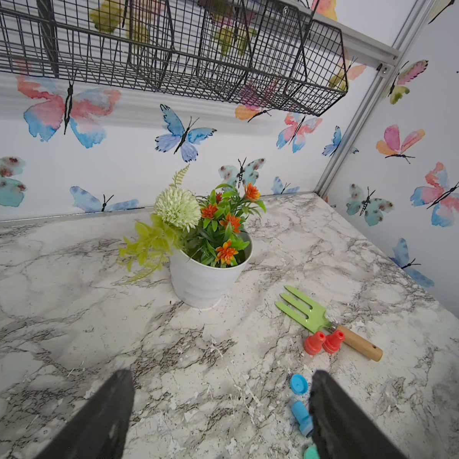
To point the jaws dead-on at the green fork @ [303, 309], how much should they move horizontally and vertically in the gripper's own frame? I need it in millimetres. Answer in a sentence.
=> Move the gripper 162 millimetres to the right and 250 millimetres down.
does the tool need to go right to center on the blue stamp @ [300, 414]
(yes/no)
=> Yes.
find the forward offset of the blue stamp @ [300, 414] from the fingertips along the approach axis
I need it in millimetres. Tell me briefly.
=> Approx. 144 millimetres.
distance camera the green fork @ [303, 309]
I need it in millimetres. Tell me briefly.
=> Close to 486 millimetres.
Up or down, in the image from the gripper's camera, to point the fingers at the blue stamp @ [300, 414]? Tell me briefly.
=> Down, as the camera sees it.
